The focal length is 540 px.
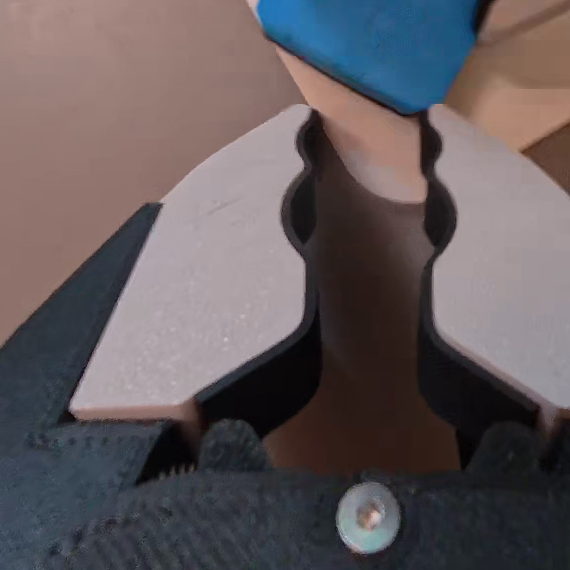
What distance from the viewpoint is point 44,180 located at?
151 mm

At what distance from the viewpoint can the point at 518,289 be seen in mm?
76

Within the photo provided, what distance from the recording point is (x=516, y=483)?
56mm

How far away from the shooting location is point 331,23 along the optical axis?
11.4cm

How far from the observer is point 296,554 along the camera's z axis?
0.182 feet

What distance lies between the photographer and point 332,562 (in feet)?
0.179

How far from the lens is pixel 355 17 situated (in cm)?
11.3
